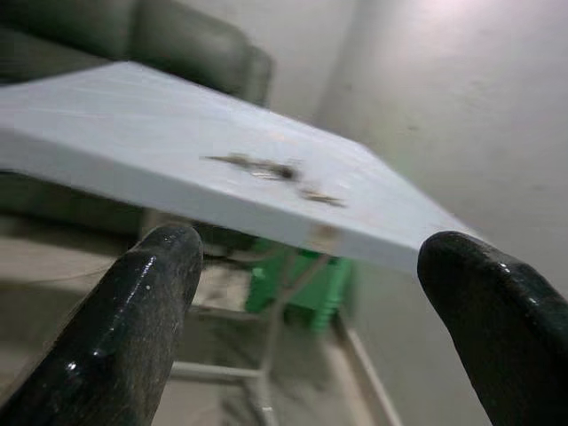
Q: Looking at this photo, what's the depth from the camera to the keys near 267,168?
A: 0.534 metres
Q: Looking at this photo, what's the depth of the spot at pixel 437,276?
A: 0.095 metres
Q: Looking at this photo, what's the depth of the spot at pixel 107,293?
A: 0.064 metres
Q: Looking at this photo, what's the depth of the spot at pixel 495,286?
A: 0.072 metres
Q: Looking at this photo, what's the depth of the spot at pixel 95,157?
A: 0.354 metres
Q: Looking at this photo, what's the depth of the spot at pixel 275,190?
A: 0.470 metres
